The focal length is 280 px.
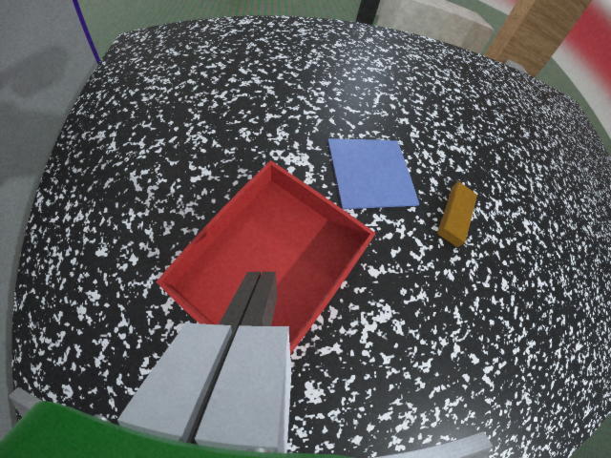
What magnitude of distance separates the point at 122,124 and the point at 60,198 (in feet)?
0.399

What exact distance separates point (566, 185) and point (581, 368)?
326 millimetres

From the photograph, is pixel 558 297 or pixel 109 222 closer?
pixel 109 222

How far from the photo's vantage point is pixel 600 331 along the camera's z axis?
25.0cm

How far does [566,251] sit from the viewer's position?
29.6 cm

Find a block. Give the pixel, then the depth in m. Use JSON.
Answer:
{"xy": [457, 215], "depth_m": 0.268}

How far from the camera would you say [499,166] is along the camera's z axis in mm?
334

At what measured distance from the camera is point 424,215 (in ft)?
0.924

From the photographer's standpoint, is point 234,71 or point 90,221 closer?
point 90,221

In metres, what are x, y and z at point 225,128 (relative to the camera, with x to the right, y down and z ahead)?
(-0.091, -0.115, 0.295)

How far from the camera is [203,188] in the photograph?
263 millimetres

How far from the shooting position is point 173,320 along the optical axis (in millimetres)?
212

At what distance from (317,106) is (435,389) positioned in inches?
13.43

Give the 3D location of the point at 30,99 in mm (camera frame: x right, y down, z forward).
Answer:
(-442, -208, 254)

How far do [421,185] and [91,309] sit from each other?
36.9 centimetres

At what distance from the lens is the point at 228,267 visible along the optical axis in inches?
9.17

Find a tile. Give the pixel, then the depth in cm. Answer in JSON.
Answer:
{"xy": [371, 174], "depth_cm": 28.9}

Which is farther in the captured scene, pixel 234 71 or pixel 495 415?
pixel 234 71

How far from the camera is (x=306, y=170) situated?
0.934 feet

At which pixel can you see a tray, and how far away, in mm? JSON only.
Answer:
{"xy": [269, 241], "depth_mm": 247}
